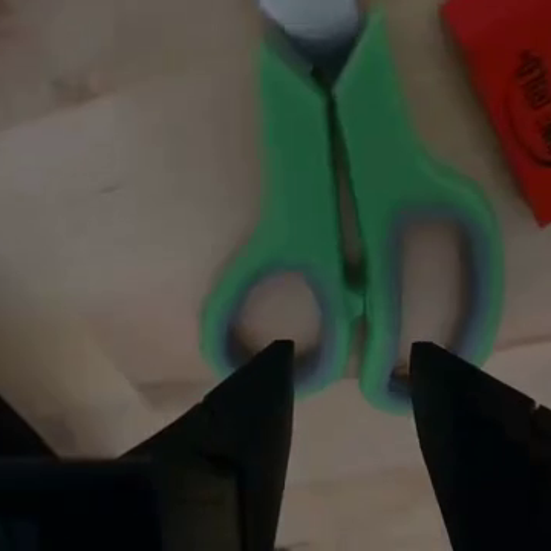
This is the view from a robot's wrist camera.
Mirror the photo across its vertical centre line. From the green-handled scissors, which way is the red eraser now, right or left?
left

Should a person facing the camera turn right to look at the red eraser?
no

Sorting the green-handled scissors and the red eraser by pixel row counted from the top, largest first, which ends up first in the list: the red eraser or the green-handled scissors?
the green-handled scissors

